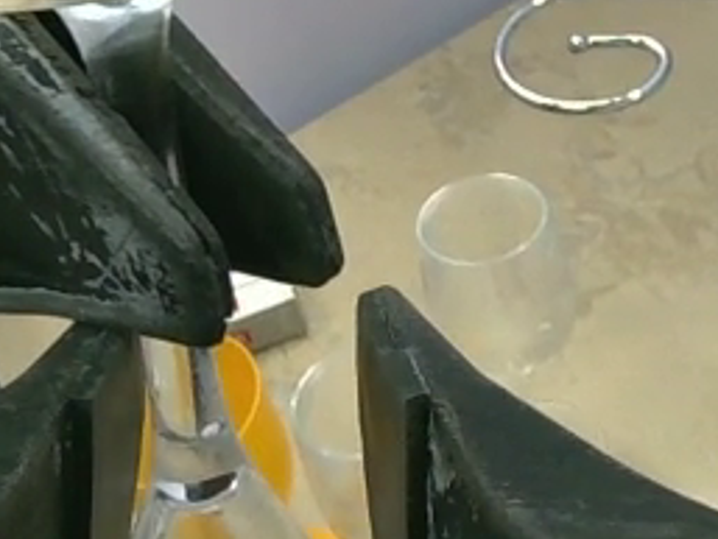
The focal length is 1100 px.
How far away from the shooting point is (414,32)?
0.945 meters

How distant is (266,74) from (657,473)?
461mm

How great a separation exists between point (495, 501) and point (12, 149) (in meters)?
0.069

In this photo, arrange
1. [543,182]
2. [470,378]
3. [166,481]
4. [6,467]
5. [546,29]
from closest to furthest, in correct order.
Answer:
1. [6,467]
2. [470,378]
3. [166,481]
4. [543,182]
5. [546,29]

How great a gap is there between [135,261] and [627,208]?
64.2 centimetres

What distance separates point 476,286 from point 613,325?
0.204 metres

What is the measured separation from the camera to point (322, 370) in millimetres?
455

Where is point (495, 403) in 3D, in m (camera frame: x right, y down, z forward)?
(0.012, 0.012, 0.104)

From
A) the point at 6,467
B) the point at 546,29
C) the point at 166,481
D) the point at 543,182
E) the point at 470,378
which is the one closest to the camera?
the point at 6,467

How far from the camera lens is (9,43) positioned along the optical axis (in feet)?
0.367

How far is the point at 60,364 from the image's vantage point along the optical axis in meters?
0.111

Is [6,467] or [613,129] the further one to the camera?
[613,129]

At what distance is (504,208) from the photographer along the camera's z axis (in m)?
0.506

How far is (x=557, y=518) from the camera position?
75mm

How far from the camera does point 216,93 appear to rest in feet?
0.384

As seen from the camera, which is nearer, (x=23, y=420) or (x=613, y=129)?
(x=23, y=420)

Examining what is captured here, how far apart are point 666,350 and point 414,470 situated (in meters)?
0.574

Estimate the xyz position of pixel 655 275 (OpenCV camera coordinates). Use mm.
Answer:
(176, 2, 680)

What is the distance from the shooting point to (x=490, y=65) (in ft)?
2.857

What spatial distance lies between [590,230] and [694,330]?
0.341ft

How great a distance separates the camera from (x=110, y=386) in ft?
0.358

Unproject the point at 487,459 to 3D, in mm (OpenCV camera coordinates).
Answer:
(10, 15, 89)
